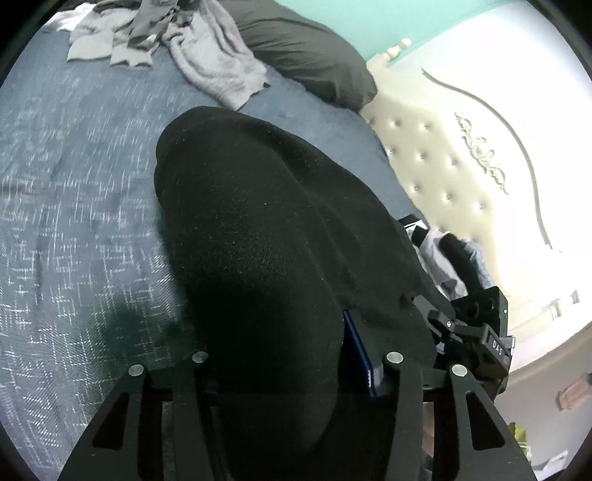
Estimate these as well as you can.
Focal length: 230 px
sensor-to-pixel (239, 210) distance ... 3 inches
pixel (430, 146) vs pixel (114, 206) depth delta ... 24 inches
lens-to-pixel (486, 190) distance ... 24 inches
shallower of pixel (286, 90) and pixel (282, 230) ... pixel (282, 230)
